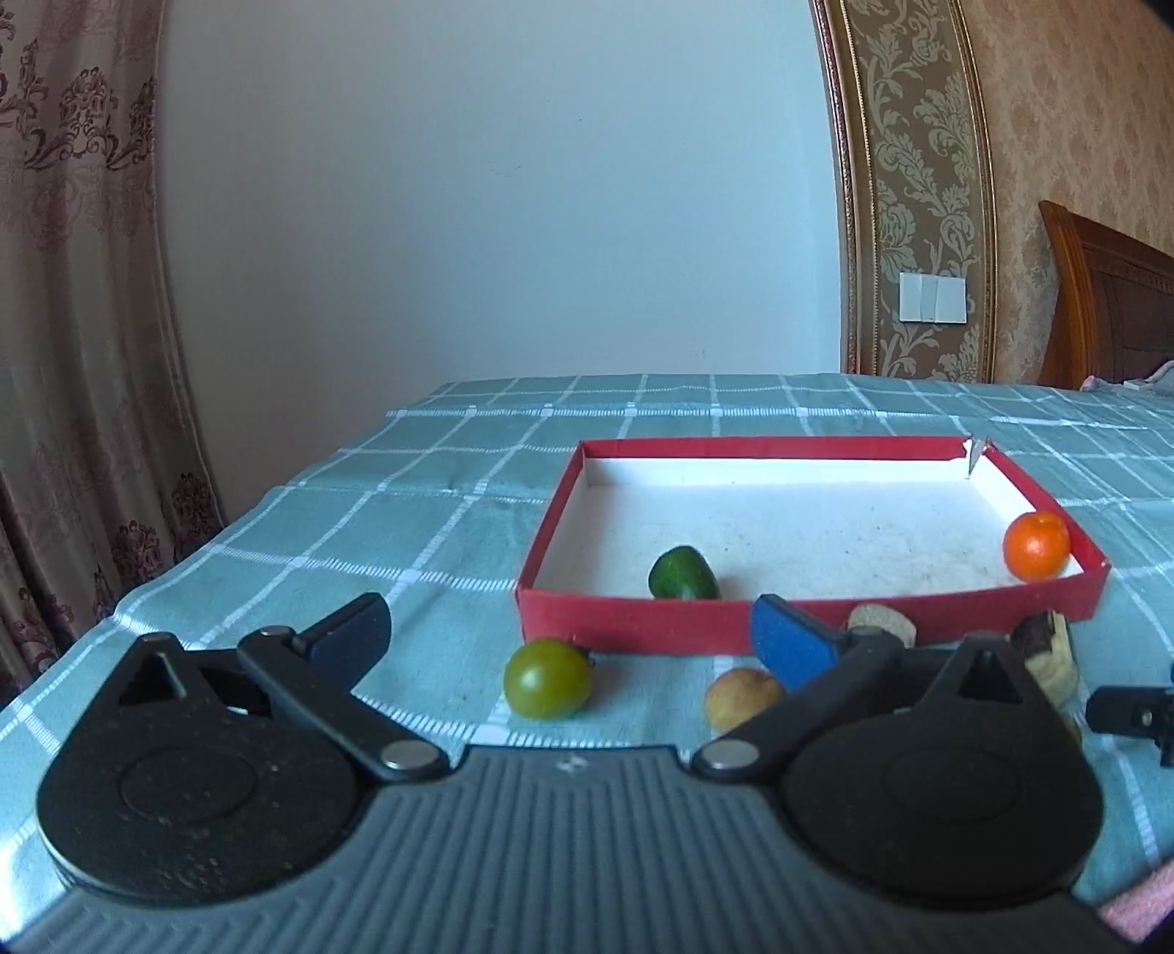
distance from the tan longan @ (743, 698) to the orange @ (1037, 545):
20 cm
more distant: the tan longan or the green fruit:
The green fruit
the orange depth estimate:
22 cm
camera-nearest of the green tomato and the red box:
The green tomato
